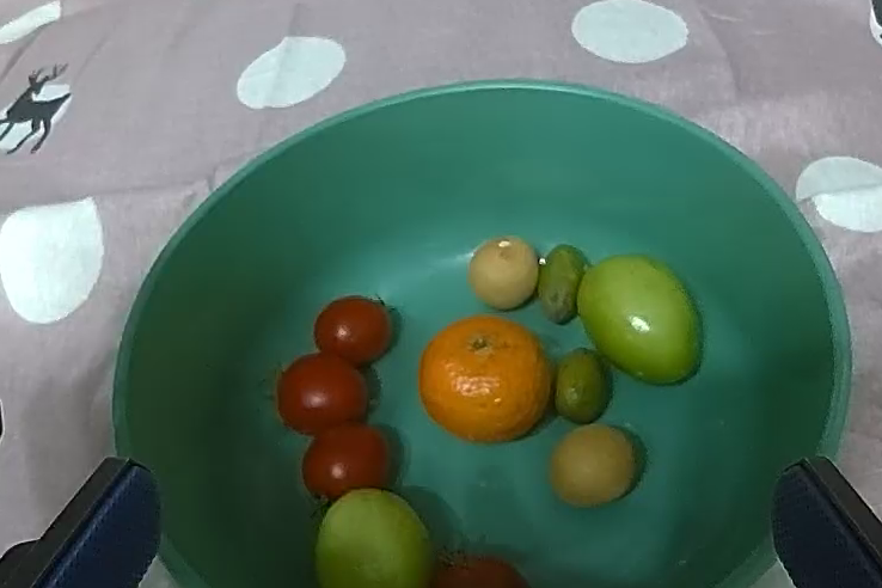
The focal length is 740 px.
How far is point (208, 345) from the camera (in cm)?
23.8
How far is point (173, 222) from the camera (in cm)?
31.8
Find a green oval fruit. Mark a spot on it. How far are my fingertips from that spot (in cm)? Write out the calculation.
Where the fingertips would meet: at (475, 452), depth: about 12.9 cm
Green oval fruit: at (638, 314), depth: about 24.4 cm
Forward = object depth - fingertip depth = 24.4 - 12.9 = 11.5 cm
Right of the fingertips: about 5.6 cm
Down from the fingertips: about -1.4 cm
Distance = sqrt(forward^2 + right^2 + down^2) = sqrt(11.5^2 + 5.6^2 + (-1.4)^2) = 12.9 cm
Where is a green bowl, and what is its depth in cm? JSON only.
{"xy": [379, 201], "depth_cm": 28.2}
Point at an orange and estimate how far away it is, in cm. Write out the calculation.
Pixel: (485, 379)
Opposite edges: (418, 379), (551, 379)
Span in the image = 551 - 418 = 133 px
Physical span: about 4.3 cm
Distance from the camera = focal length * physical span / span in the image = 740 * 4.3 / 133 = 23.9 cm
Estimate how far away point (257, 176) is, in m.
0.249
